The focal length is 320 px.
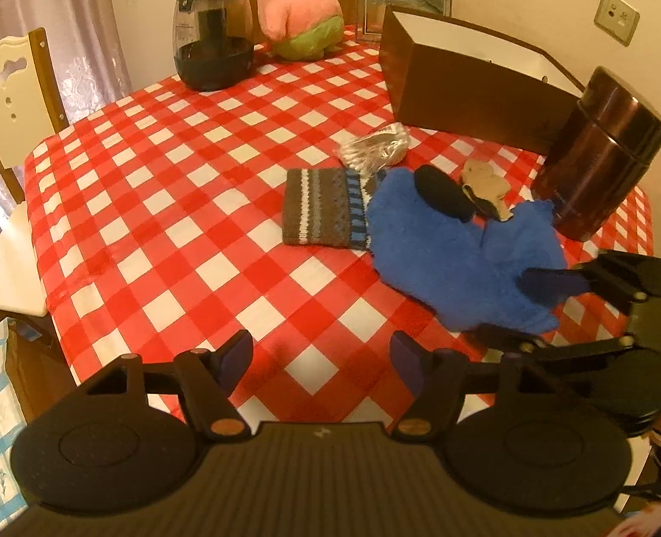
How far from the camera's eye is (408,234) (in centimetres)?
24.4

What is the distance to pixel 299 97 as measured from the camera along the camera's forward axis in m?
0.396

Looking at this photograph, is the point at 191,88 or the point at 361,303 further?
the point at 191,88

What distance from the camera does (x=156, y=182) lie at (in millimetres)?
292

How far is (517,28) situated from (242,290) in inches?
28.41

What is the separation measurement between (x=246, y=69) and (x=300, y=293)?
377 mm

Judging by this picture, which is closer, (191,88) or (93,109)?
(191,88)

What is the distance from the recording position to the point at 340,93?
16.20 inches

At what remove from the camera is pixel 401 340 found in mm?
128

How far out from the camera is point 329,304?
240mm

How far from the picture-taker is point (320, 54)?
1.512ft

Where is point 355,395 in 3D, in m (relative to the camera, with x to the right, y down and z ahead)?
(0.017, 0.087, 0.205)

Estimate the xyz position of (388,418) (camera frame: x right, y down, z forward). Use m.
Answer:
(0.040, 0.103, 0.198)

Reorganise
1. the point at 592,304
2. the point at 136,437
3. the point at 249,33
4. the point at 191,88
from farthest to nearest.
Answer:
the point at 191,88, the point at 249,33, the point at 592,304, the point at 136,437

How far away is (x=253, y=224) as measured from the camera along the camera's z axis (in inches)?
10.78

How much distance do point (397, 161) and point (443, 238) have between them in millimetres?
120

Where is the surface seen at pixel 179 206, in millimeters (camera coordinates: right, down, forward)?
(-145, -59, 277)

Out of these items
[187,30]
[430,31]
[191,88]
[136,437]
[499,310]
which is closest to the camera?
[136,437]

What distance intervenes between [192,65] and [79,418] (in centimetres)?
46.5

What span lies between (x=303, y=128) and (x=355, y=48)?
0.317 m

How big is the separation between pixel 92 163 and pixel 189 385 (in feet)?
1.242

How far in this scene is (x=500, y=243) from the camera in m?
0.275
